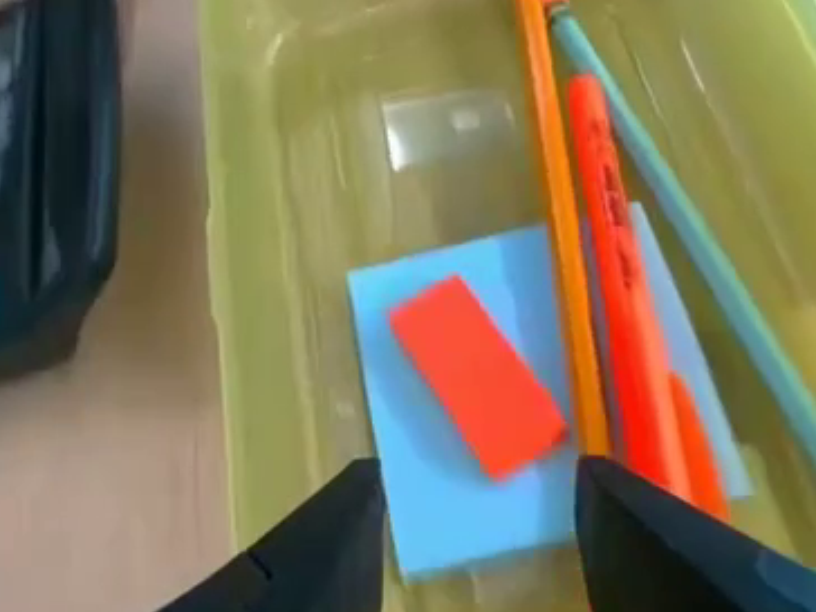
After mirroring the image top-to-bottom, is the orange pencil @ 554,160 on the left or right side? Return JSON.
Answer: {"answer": "right"}
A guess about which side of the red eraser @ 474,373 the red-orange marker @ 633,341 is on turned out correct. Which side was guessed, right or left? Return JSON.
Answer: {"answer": "right"}
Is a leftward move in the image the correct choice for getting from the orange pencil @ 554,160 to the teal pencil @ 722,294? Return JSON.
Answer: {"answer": "no"}
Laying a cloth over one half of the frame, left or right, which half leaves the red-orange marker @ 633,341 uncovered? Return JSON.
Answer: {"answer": "left"}
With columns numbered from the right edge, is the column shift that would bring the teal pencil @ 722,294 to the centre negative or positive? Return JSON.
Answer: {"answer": "positive"}
